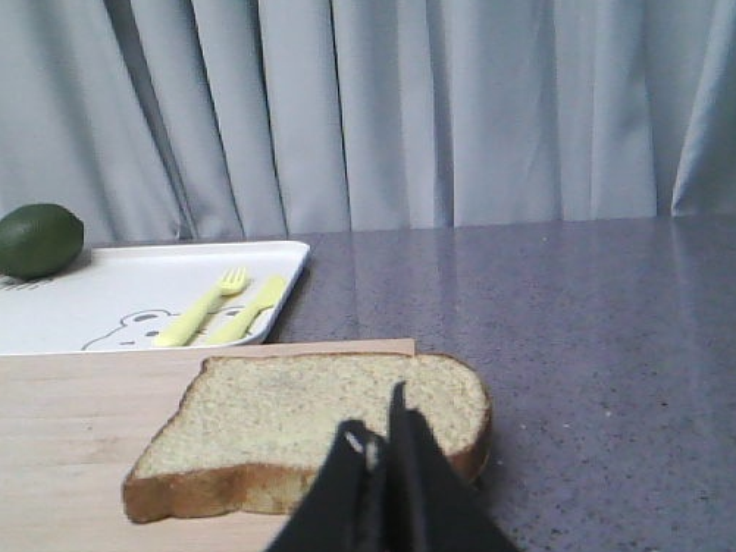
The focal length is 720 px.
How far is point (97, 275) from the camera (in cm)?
67.2
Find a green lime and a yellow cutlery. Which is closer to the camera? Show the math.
Green lime: pixel (37, 240), depth ≈ 64.9 cm
Yellow cutlery: pixel (177, 333), depth ≈ 49.1 cm
Depths: 49.1 < 64.9
Answer: yellow cutlery
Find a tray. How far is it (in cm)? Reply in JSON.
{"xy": [121, 294], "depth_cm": 60.9}
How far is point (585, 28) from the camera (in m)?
0.70
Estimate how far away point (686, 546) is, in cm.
26.7
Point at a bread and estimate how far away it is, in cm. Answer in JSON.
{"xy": [246, 441], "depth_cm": 29.5}
